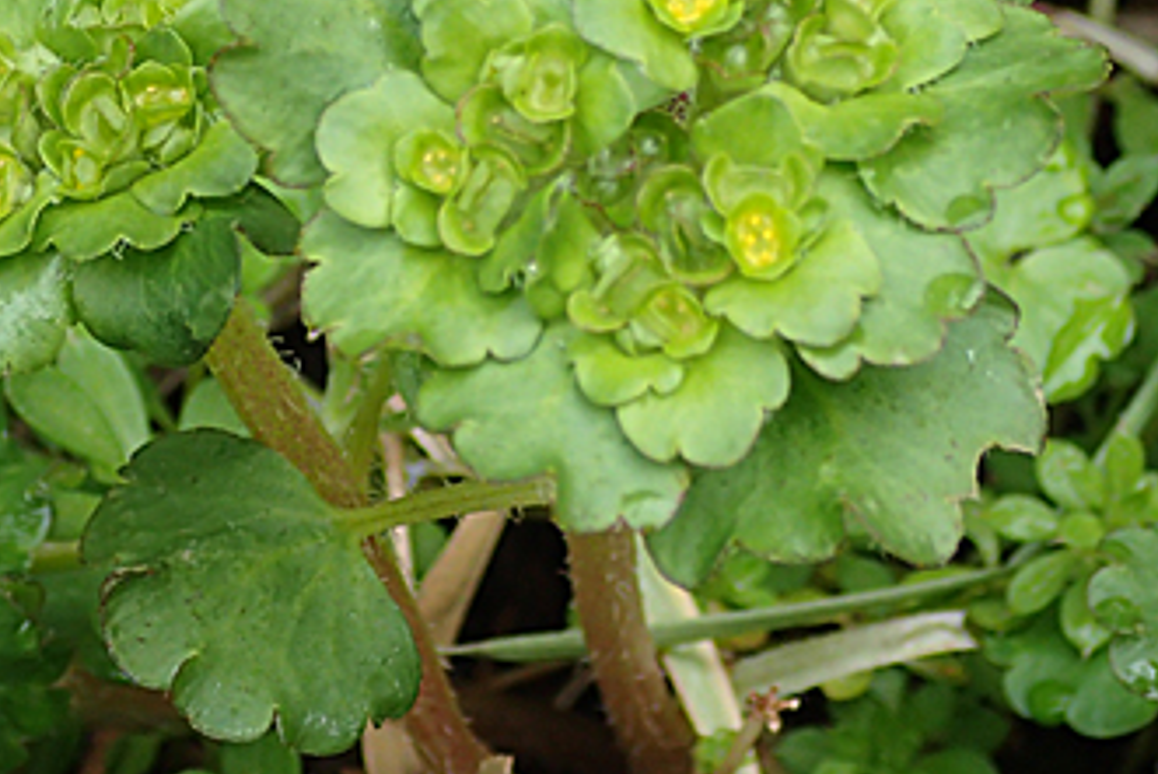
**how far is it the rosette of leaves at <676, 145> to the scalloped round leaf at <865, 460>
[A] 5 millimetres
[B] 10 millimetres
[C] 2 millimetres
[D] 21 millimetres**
D

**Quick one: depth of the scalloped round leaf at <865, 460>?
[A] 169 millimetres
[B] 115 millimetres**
A

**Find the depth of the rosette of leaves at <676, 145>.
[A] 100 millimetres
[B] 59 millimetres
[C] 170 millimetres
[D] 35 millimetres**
C

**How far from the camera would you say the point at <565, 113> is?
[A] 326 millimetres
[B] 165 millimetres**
B

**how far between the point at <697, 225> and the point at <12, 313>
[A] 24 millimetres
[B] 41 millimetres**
B

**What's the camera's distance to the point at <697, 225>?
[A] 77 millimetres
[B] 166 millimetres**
B

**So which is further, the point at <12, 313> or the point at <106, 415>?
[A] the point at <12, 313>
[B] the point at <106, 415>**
B

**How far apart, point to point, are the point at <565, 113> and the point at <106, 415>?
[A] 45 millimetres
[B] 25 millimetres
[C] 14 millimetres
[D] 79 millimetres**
D

